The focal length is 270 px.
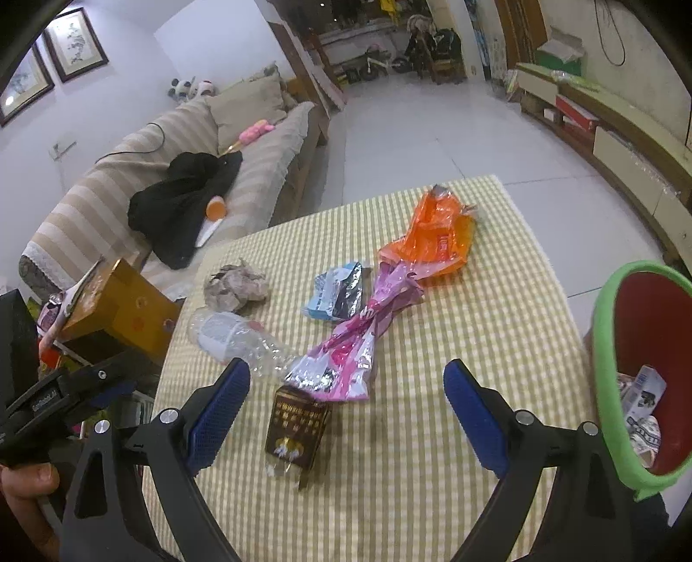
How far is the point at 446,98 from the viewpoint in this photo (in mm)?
1770

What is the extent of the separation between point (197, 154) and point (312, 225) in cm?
92.9

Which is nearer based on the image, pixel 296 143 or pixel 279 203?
pixel 279 203

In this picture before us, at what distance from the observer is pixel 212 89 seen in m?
1.359

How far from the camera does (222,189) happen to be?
772 mm

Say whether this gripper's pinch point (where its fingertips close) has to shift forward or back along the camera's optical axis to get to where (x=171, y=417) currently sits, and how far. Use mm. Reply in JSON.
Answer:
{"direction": "back", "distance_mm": 64}

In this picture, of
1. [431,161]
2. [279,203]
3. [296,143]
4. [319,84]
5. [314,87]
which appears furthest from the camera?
[319,84]

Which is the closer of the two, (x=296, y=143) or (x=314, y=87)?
(x=296, y=143)

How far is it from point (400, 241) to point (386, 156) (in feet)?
4.299

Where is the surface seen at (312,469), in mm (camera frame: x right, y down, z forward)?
(-29, 158, 195)

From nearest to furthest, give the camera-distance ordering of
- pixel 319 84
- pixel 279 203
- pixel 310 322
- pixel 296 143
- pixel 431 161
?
1. pixel 310 322
2. pixel 279 203
3. pixel 296 143
4. pixel 431 161
5. pixel 319 84

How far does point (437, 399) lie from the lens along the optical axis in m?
0.200

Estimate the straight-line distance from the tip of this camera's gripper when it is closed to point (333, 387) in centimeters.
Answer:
7.8

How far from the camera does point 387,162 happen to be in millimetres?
1326

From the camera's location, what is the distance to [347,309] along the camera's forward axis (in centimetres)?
24.1

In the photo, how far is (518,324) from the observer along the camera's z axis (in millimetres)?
208

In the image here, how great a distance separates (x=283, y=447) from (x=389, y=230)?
0.908 feet

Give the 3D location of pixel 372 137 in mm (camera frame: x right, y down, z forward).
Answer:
(181, -1050, 1602)

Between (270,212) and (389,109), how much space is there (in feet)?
6.189

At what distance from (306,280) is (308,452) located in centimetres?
20.9

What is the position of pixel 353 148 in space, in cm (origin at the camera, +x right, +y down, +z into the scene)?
(4.7, -95.0, 159.0)

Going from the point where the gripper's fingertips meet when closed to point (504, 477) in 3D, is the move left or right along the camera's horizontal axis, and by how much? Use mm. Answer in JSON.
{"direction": "right", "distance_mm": 39}

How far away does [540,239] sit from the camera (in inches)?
28.71

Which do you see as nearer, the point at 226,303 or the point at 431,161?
the point at 226,303

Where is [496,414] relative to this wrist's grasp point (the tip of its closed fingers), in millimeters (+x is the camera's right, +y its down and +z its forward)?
(47, 3, -61)

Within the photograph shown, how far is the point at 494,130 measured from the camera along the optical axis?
1.225 m

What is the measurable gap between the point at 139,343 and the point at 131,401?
2.149 ft
